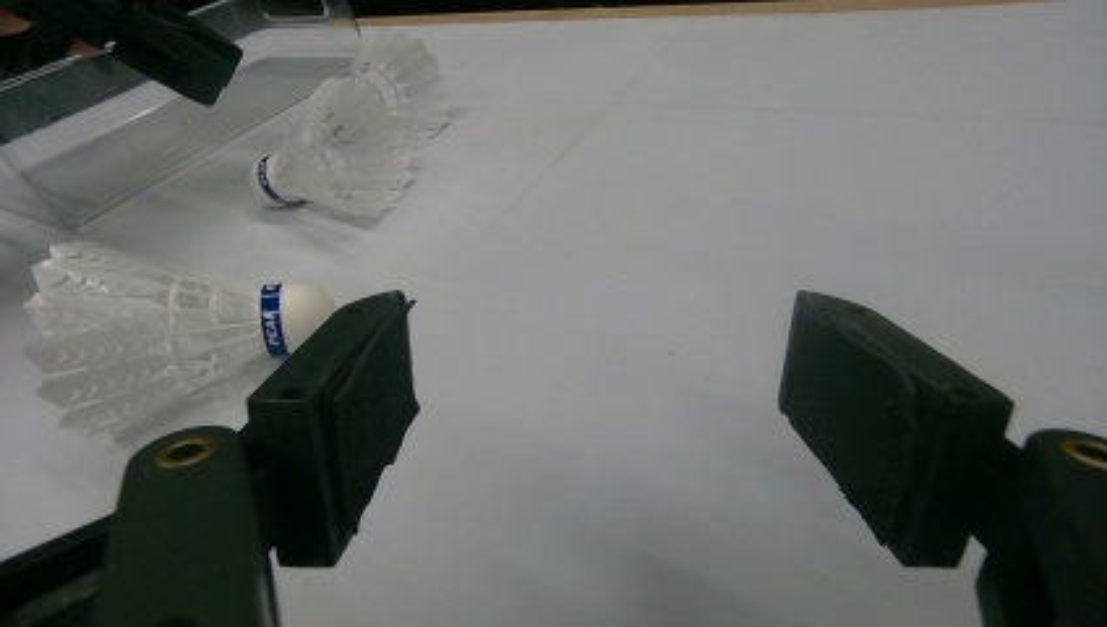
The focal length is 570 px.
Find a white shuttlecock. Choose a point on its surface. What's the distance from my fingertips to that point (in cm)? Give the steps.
Where the fingertips would meet: at (597, 346), depth: about 11.2 cm
White shuttlecock: at (340, 163), depth: about 27.3 cm
Ahead = object depth - fingertip depth = 27.3 - 11.2 = 16.1 cm
Right of the fingertips: about -11.1 cm
Down from the fingertips: about -7.9 cm
Distance = sqrt(ahead^2 + right^2 + down^2) = sqrt(16.1^2 + (-11.1)^2 + (-7.9)^2) = 21.1 cm
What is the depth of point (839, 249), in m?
0.199
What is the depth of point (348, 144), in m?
0.275
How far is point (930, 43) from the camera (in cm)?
31.9
